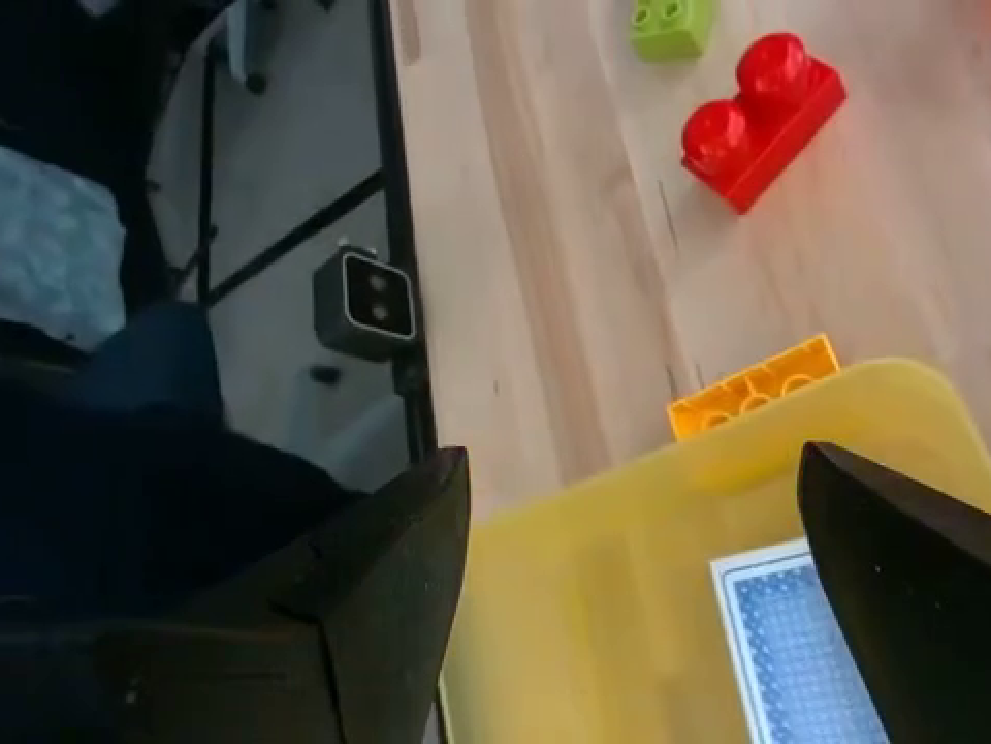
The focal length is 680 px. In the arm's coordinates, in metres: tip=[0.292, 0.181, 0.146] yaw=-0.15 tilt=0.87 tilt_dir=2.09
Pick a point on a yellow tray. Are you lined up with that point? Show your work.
Yellow tray: pixel (585, 660)
Spot straight below the gripper: (882, 524)
Error right in the image ≈ -0.118 m
Error up in the image ≈ -0.051 m
Image right, in the arm's axes = (cos(yaw), sin(yaw)) = (cos(-0.15), sin(-0.15)) = (0.989, -0.149)
Image up, in the arm's axes = (-sin(yaw), cos(yaw)) = (0.149, 0.989)
Move = error right * image right + error up * image up = -0.118 * (0.989, -0.149) + (-0.051) * (0.149, 0.989) = (-0.124, -0.033) m
Goal = tip + move = (0.292, 0.181) + (-0.124, -0.033) = (0.168, 0.148) m
Distance to move = sqrt((-0.124)^2 + (-0.033)^2) = 0.128 m
Lined up (within 0.02 m)? 0.128 >= 0.02, so no
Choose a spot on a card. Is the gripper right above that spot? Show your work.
Card: pixel (806, 701)
Spot straight below the gripper: (882, 524)
Error right in the image ≈ -0.024 m
Error up in the image ≈ -0.055 m
Image right, in the arm's axes = (cos(yaw), sin(yaw)) = (cos(-0.15), sin(-0.15)) = (0.989, -0.149)
Image up, in the arm's axes = (-sin(yaw), cos(yaw)) = (0.149, 0.989)
Move = error right * image right + error up * image up = -0.024 * (0.989, -0.149) + (-0.055) * (0.149, 0.989) = (-0.032, -0.051) m
Goal = tip + move = (0.292, 0.181) + (-0.032, -0.051) = (0.260, 0.130) m
Distance to move = sqrt((-0.032)^2 + (-0.051)^2) = 0.060 m
Lined up (within 0.02 m)? 0.060 >= 0.02, so no
